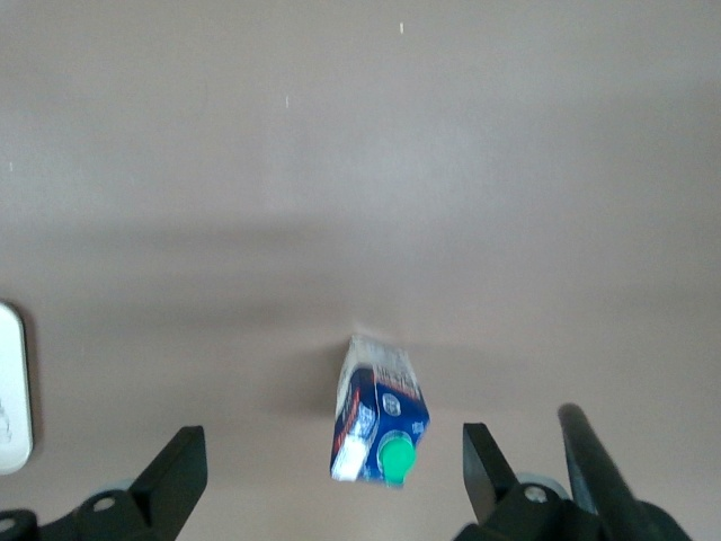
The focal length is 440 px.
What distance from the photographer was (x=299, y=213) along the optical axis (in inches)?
20.72

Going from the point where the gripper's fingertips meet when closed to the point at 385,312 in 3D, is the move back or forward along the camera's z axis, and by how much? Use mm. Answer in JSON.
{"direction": "forward", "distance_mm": 389}

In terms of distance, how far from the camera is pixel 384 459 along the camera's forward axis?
365 millimetres

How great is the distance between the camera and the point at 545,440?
0.595 metres

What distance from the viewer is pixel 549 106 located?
20.51 inches

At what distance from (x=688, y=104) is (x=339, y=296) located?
49.0 cm

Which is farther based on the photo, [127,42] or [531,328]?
[531,328]

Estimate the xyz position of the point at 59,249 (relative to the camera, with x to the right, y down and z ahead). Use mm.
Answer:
(-364, -27, 517)

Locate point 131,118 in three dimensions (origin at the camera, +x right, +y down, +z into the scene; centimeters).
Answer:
(-26.7, -17.7, 49.8)

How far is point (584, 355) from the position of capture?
577 millimetres

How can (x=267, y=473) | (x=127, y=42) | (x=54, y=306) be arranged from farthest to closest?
(x=267, y=473), (x=54, y=306), (x=127, y=42)

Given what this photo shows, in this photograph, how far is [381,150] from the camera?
0.519m

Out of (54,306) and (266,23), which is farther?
(54,306)

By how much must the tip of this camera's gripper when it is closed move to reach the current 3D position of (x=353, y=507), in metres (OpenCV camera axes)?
(-0.003, 0.264, 0.433)

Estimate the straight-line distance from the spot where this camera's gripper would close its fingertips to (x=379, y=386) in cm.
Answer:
24.8

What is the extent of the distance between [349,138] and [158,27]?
24.5 cm

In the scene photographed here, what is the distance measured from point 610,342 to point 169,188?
593mm

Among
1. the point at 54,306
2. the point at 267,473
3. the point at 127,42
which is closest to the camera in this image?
the point at 127,42

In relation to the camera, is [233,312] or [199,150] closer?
[199,150]

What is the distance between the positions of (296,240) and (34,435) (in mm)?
421

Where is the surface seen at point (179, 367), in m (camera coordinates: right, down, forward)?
(-0.232, 0.121, 0.549)

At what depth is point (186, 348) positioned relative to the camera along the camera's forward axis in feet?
1.790

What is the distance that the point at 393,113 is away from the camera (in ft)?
1.682

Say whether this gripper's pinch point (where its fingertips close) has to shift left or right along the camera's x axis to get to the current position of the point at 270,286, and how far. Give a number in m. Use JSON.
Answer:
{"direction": "left", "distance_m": 0.103}

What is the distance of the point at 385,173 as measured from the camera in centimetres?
52.4

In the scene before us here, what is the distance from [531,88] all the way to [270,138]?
31.5cm

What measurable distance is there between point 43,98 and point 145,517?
55.3 cm
